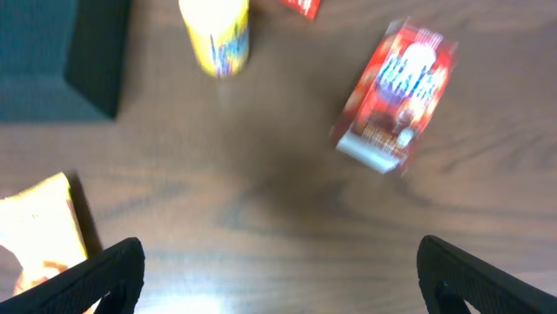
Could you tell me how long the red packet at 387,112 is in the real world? Along its longest axis, the red packet at 387,112 measures 14.5cm.
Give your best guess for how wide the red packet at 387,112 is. The real-world width of the red packet at 387,112 is close to 7.4cm.
